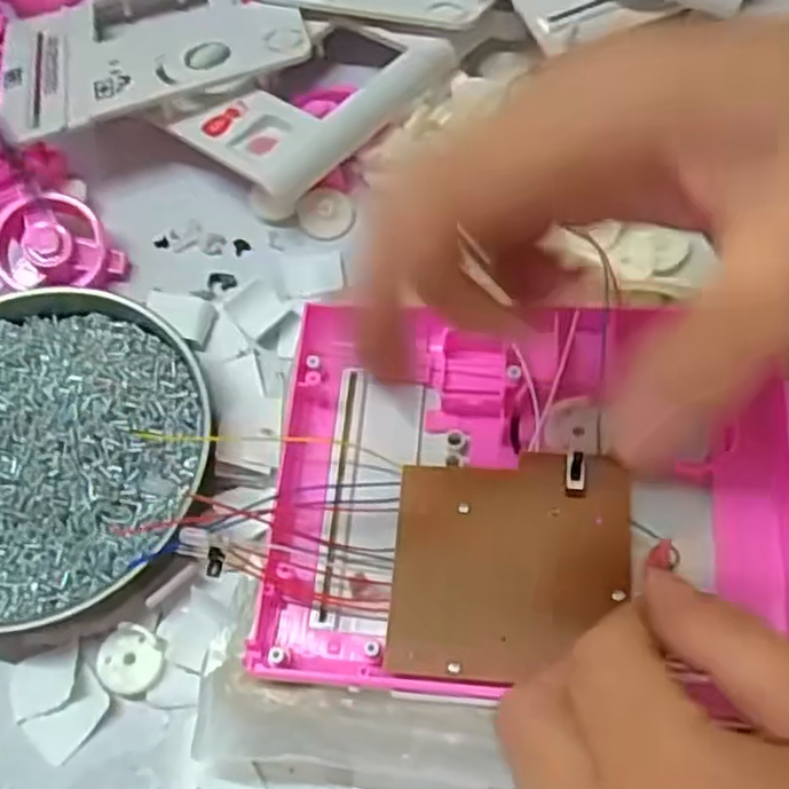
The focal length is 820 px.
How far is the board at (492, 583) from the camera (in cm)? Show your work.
Endpoints: (393, 569), (632, 569)
Physical size ≈ 7.4 cm
Size in pixels = 632 − 393 = 239 px
Distance = focal length × physical size ÷ size in pixels = 820 × 7.4 ÷ 239 = 25.4 cm
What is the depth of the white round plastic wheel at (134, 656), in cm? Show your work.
Endpoints: (129, 622), (129, 699)
Physical size ≈ 2.6 cm
Size in pixels = 699 − 622 = 77 px
Distance = focal length × physical size ÷ size in pixels = 820 × 2.6 ÷ 77 = 27.7 cm
